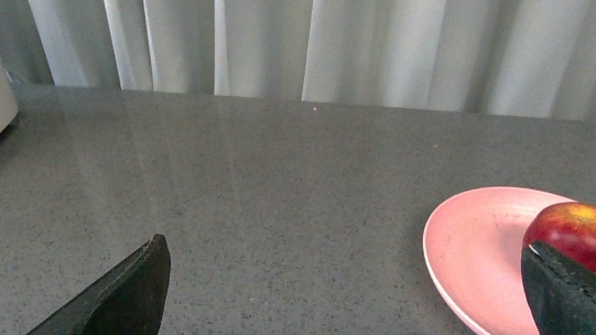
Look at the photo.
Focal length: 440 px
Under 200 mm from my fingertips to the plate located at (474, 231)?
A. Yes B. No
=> B. No
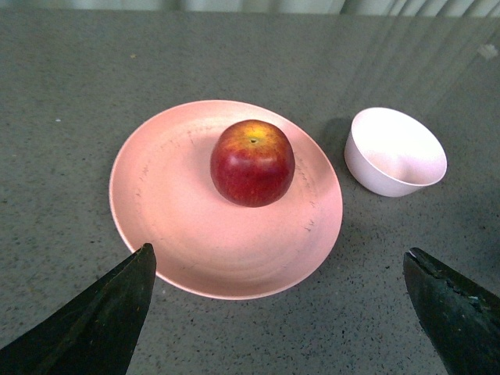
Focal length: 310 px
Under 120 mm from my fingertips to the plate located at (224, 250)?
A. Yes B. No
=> B. No
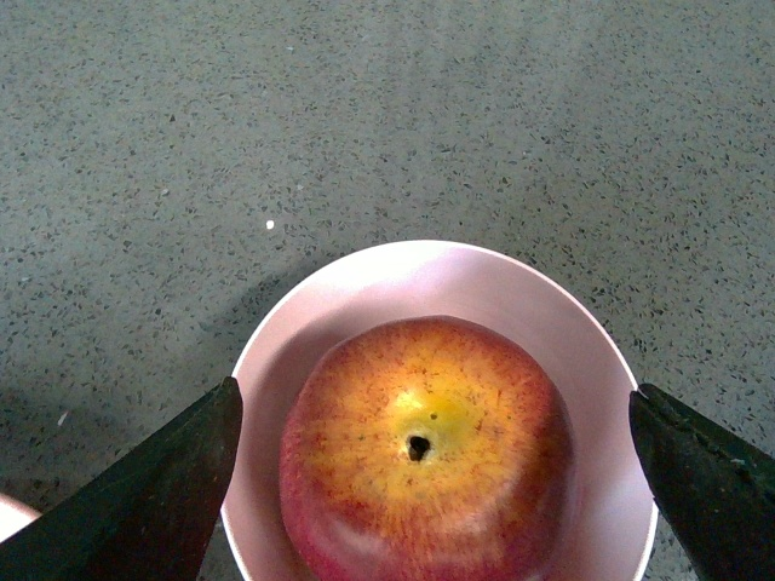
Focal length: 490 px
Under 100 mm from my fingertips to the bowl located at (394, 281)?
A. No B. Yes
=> B. Yes
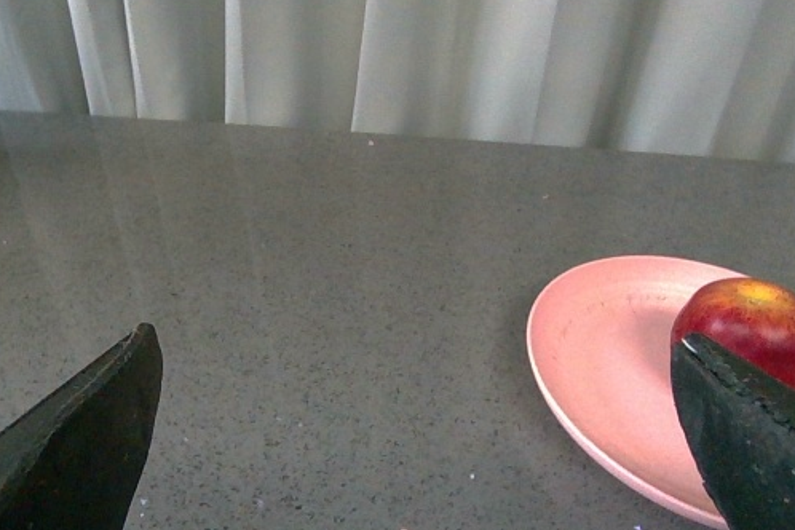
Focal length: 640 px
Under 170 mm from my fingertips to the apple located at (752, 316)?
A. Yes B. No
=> B. No
